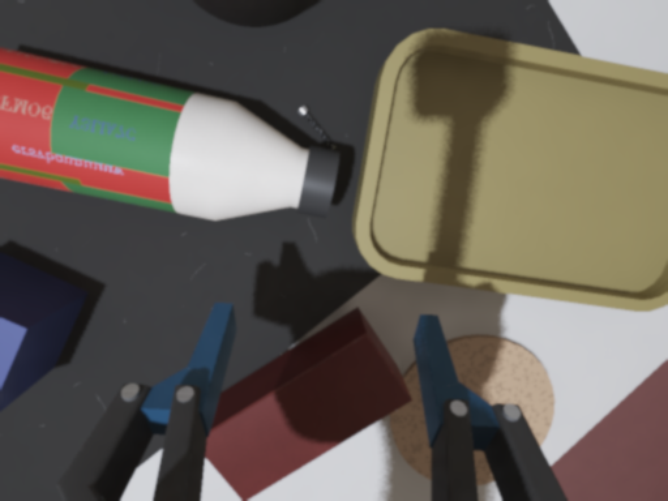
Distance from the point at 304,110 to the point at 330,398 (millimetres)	137
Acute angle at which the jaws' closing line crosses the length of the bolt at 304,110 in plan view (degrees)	46
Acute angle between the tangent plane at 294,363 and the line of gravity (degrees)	0
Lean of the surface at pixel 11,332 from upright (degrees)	90
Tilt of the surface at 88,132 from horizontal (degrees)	3
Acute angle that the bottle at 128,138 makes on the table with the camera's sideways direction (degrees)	12
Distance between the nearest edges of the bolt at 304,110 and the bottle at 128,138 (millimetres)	12
